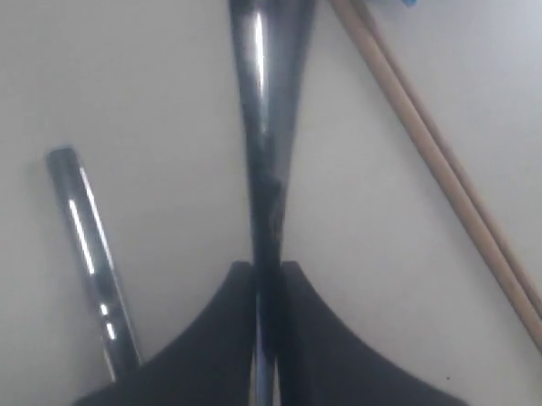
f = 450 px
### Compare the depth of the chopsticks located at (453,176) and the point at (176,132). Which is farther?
the chopsticks located at (453,176)

